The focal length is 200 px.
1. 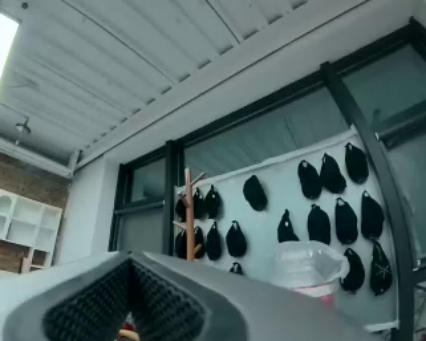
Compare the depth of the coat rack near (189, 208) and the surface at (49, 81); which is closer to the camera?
the coat rack near (189, 208)
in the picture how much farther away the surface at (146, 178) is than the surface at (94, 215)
roughly 0.39 m
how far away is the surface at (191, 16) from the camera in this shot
roughly 1.35 m
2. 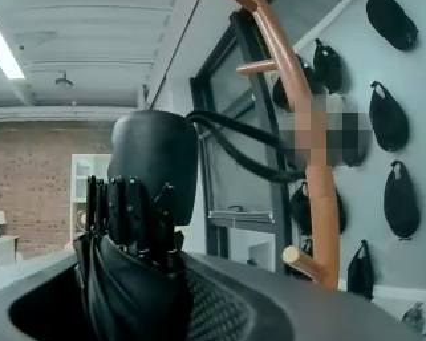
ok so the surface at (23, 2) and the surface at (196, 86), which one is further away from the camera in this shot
the surface at (196, 86)
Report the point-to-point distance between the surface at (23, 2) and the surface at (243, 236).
roughly 2.92 m
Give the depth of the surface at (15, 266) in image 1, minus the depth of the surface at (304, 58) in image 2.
0.63 m
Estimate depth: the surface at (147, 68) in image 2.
roughly 2.26 m
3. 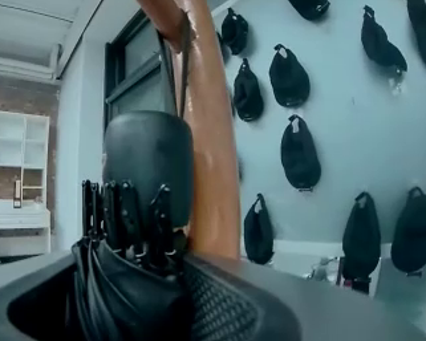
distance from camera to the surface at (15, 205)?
roughly 1.49 m
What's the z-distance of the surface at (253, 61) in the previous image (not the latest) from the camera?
roughly 1.31 m
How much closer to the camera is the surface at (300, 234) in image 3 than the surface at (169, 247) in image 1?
0.93 m
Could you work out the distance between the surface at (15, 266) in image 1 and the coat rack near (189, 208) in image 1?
roughly 2.81 m
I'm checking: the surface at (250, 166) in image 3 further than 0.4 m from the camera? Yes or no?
yes
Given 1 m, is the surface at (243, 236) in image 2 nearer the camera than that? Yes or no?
no
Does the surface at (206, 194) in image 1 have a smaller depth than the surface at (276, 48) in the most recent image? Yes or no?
no
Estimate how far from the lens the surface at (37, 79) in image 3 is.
roughly 1.82 m
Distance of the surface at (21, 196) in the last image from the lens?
roughly 1.58 m
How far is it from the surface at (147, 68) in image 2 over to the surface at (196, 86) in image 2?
roughly 0.69 m
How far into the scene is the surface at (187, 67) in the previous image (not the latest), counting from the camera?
roughly 2.05 m
